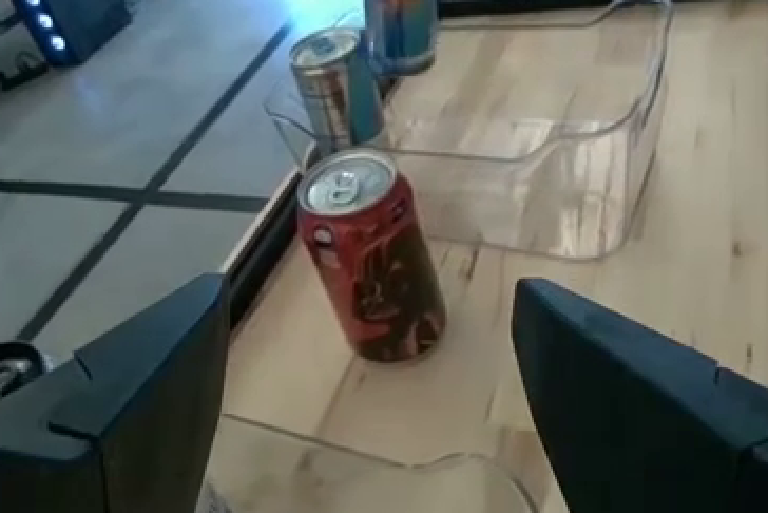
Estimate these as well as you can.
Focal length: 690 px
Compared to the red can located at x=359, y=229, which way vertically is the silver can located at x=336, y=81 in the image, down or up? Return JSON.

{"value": "up"}

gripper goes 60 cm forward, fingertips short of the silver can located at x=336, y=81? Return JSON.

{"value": false}

